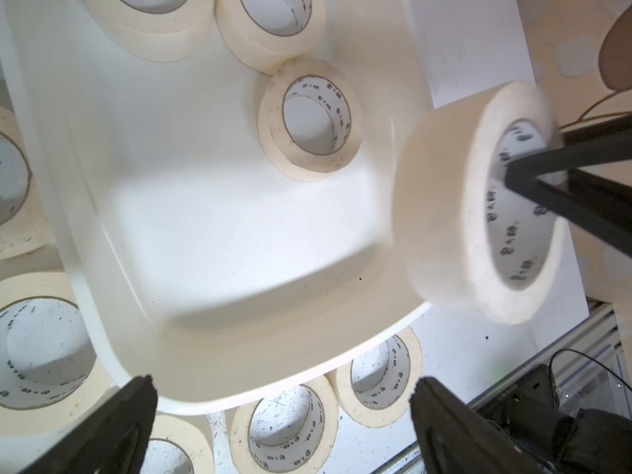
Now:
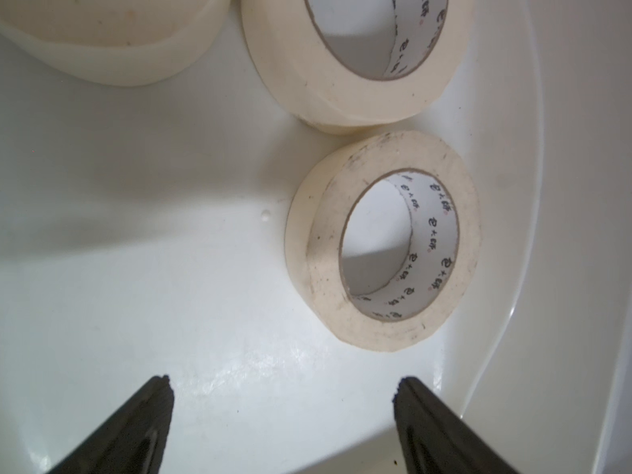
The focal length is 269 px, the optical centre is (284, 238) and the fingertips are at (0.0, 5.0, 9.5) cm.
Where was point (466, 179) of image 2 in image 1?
[345, 79]
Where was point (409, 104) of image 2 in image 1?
[304, 45]
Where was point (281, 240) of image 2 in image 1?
[257, 137]
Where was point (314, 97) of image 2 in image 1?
[255, 47]
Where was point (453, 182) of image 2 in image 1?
[337, 81]
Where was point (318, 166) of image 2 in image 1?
[266, 91]
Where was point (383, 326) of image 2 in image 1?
[317, 157]
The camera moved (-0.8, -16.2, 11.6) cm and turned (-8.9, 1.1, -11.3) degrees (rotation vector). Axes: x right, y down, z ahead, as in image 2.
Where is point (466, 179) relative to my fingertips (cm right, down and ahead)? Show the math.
Same point in image 1: (345, 79)
Lens distortion: small, but non-square pixels can throw off triangulation
Depth by eye ≈ 15.7 cm
Right of the camera = (x - centre x) · depth / focal length = (466 - 284) · 15.7 / 269 = 10.6 cm
Down from the camera = (y - centre y) · depth / focal length = (179 - 238) · 15.7 / 269 = -3.4 cm
Offset = (right, down, depth) - fingertips = (10.6, -3.4, 15.7) - (0.0, 5.0, 9.5) = (10.6, -8.4, 6.2) cm
Would the fingertips close on that exact spot? no
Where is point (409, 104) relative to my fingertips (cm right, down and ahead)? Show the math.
Same point in image 1: (304, 45)
Lens distortion: small, but non-square pixels can throw off triangulation
Depth by eye ≈ 13.5 cm
Right of the camera ≈ 6.3 cm
Down from the camera ≈ -6.3 cm
Offset = (right, down, depth) - fingertips = (6.3, -6.3, 13.5) - (0.0, 5.0, 9.5) = (6.3, -11.3, 4.0) cm
Would the fingertips close on that exact spot? no
